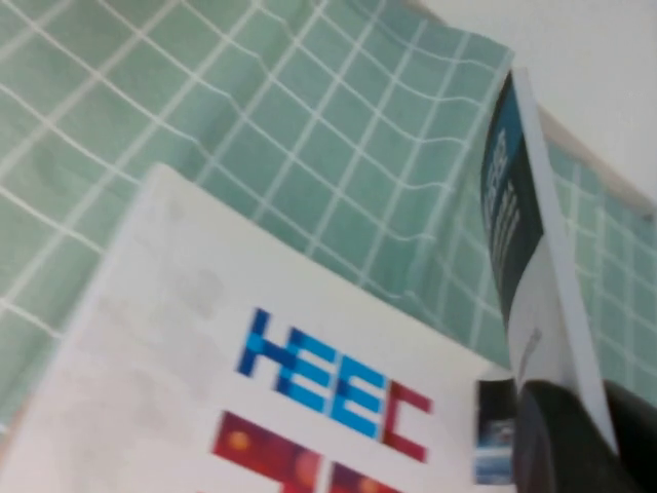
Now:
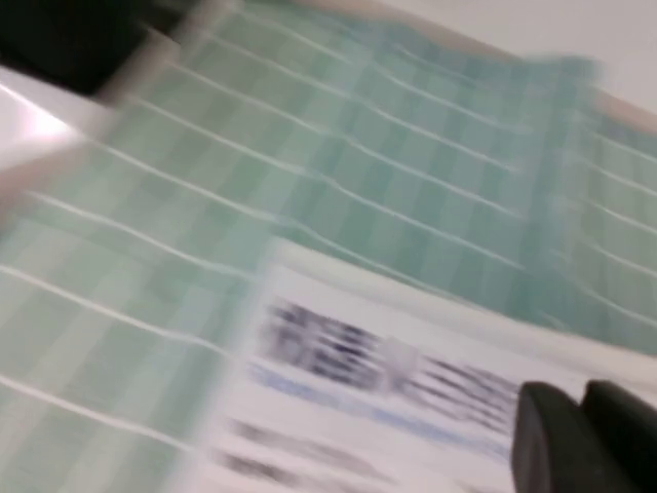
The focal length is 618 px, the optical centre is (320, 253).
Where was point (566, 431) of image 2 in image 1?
on the gripper
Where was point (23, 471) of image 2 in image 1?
out of view
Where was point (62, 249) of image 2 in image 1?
out of view
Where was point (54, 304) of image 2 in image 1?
out of view
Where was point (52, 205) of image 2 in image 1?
out of view
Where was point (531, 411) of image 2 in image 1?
on the gripper
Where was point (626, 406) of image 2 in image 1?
on the gripper
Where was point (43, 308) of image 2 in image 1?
out of view
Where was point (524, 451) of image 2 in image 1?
on the gripper
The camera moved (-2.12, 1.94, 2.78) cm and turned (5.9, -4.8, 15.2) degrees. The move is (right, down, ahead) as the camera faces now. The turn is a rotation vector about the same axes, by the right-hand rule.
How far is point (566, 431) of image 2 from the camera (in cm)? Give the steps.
In image 1: it moves with the camera, so can't triangulate
Depth ≈ 9.3 cm
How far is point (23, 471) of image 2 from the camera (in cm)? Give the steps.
In image 1: out of view, so can't triangulate
Depth ≈ 27.4 cm
